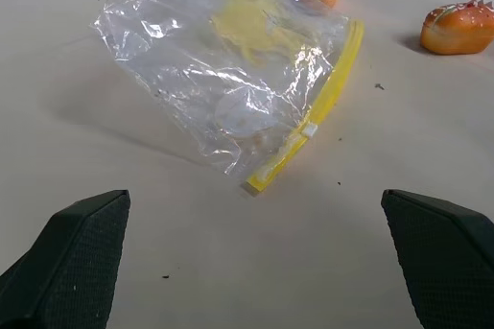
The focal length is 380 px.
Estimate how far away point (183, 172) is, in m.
0.201
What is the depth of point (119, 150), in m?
0.208
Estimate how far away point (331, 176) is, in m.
0.206
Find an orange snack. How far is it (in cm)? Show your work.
Position in the image: (462, 27)
Edges: (460, 3), (463, 52)
Size in the image = sqrt((463 - 460)^2 + (52 - 3)^2) = 49 px
Physical size ≈ 4.2 cm
Depth = focal length * physical size / size in the image = 380 * 4.2 / 49 = 32.6 cm
